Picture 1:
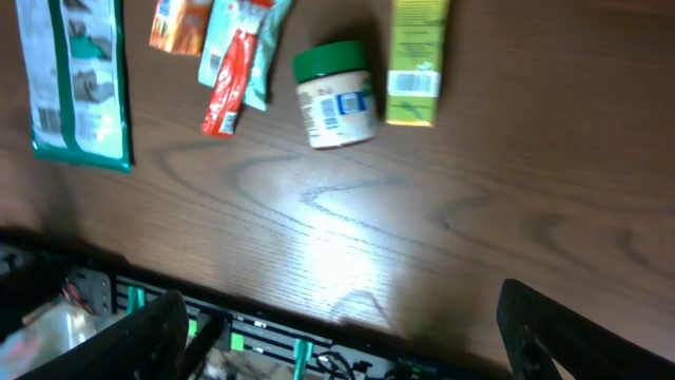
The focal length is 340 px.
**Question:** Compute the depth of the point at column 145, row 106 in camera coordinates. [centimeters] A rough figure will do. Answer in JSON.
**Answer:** {"value_cm": 39}

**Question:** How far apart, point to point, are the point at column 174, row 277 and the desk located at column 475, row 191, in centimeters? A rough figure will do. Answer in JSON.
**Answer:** {"value_cm": 39}

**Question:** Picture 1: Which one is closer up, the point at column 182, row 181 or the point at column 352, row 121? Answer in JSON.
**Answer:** {"value": "point at column 352, row 121"}

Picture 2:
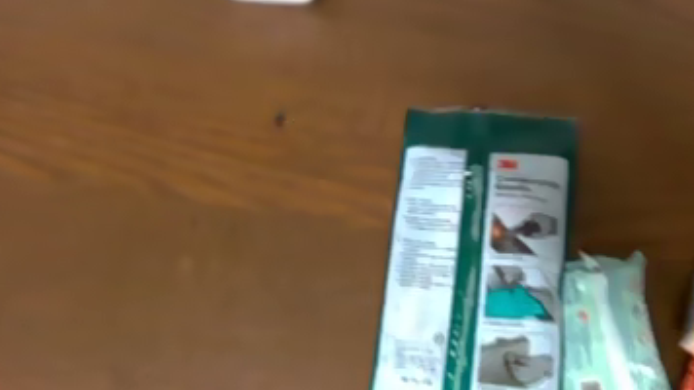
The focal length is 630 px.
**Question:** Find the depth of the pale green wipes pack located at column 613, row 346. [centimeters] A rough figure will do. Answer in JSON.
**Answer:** {"value_cm": 43}

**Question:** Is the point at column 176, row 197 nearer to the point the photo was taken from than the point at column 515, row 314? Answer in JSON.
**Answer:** {"value": false}

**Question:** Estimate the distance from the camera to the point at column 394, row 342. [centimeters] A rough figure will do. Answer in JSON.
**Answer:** {"value_cm": 46}

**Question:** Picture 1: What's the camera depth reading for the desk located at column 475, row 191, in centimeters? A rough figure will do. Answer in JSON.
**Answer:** {"value_cm": 34}

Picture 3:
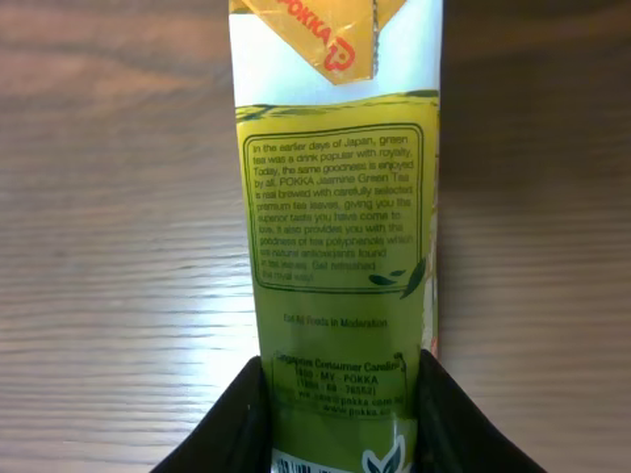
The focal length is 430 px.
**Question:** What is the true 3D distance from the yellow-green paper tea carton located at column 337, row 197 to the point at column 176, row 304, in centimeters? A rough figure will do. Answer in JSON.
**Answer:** {"value_cm": 11}

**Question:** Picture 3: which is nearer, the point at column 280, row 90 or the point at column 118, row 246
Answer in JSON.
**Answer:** {"value": "point at column 280, row 90"}

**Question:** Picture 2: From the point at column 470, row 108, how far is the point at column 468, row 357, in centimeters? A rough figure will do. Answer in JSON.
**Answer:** {"value_cm": 21}

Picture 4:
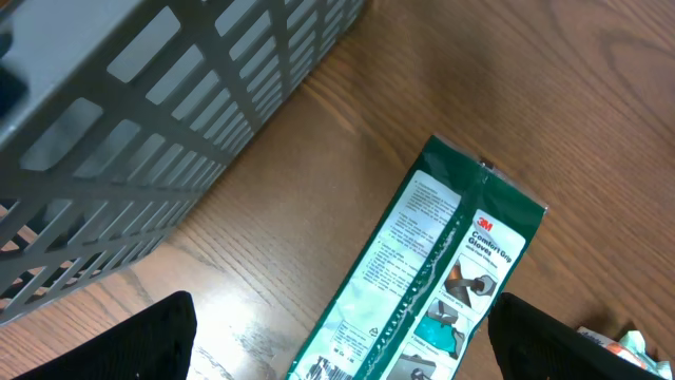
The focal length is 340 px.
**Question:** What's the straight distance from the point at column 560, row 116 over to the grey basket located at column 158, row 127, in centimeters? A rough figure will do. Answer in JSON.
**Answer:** {"value_cm": 38}

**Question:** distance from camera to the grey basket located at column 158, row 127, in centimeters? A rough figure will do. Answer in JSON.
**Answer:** {"value_cm": 14}

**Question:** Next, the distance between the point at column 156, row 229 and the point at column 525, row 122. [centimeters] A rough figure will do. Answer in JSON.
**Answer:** {"value_cm": 36}

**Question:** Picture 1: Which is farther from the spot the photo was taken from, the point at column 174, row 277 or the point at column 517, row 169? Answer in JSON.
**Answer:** {"value": "point at column 174, row 277"}

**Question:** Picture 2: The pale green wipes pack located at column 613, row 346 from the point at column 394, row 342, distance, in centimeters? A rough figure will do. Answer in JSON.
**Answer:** {"value_cm": 16}

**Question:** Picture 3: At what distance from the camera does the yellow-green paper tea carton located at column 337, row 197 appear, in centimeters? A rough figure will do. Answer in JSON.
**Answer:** {"value_cm": 7}

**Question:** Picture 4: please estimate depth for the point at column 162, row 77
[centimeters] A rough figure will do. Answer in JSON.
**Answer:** {"value_cm": 12}

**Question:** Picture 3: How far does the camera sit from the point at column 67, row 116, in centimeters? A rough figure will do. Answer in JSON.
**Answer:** {"value_cm": 16}

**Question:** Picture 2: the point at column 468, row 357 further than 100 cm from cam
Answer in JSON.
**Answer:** {"value": false}

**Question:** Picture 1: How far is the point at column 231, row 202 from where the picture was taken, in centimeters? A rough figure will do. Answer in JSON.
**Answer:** {"value_cm": 41}

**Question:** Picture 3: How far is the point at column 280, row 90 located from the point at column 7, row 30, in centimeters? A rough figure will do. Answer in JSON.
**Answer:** {"value_cm": 14}

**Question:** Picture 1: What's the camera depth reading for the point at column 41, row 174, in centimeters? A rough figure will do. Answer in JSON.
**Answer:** {"value_cm": 46}

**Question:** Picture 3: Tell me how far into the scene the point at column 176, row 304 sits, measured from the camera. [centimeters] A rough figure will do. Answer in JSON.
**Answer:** {"value_cm": 17}

